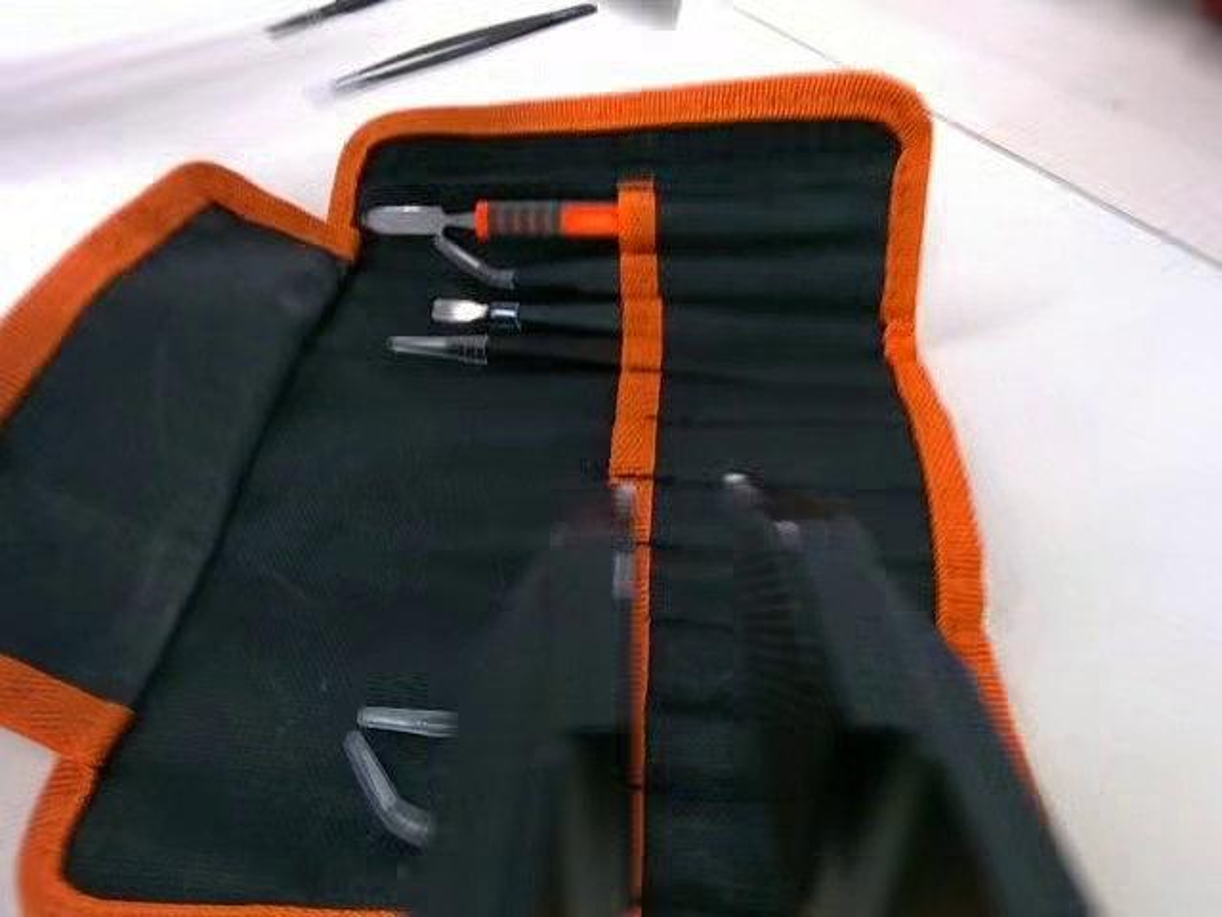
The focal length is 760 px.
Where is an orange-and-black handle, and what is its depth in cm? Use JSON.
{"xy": [499, 218], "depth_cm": 19.7}
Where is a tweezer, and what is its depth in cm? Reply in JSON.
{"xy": [489, 37], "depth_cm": 29.9}
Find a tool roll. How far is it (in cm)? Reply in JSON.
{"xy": [273, 520], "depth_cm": 15.2}
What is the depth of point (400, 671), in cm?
13.4
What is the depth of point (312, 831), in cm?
11.8
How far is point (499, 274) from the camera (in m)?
0.192
